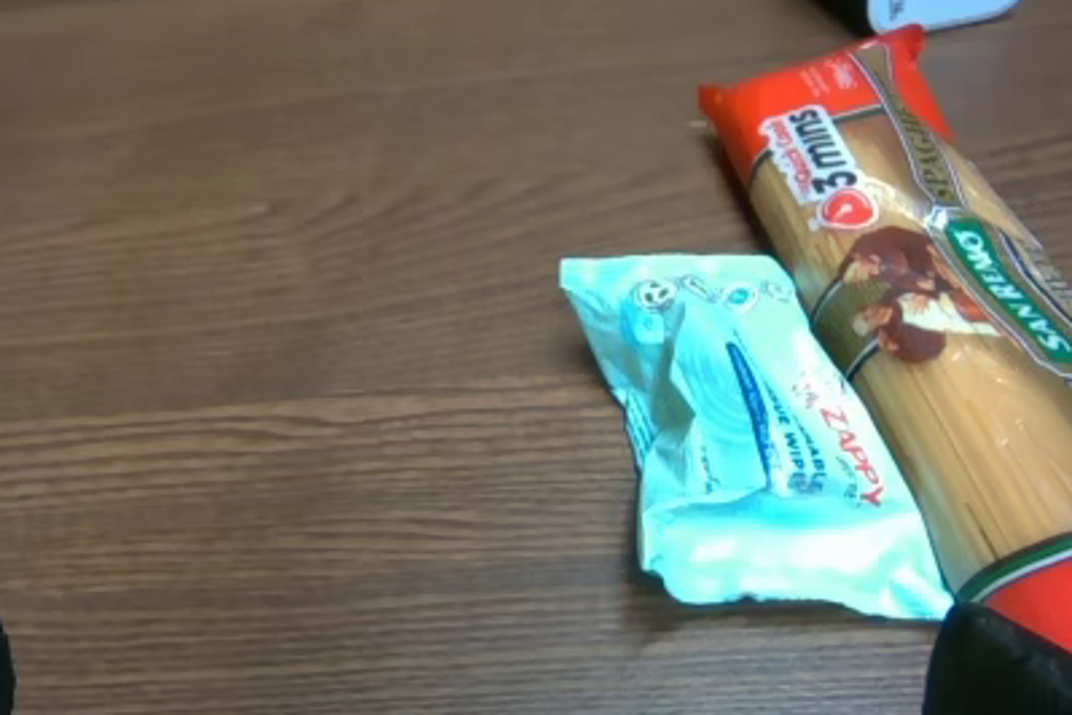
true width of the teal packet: 2.6 inches
